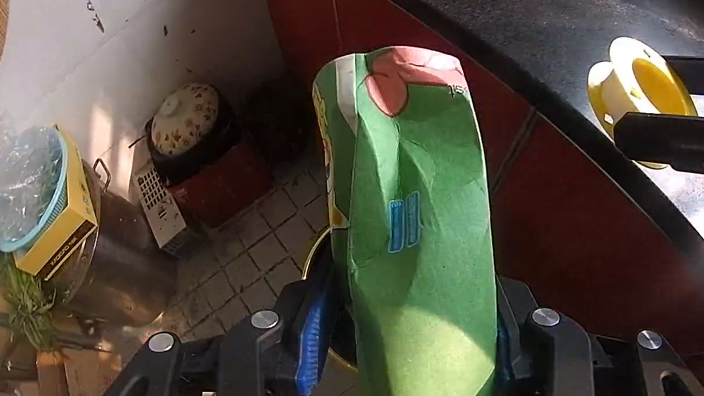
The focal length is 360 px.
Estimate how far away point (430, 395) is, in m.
0.062
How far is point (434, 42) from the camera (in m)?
0.425
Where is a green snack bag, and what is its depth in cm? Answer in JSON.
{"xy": [398, 125], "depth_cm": 9.9}
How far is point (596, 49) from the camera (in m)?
0.304
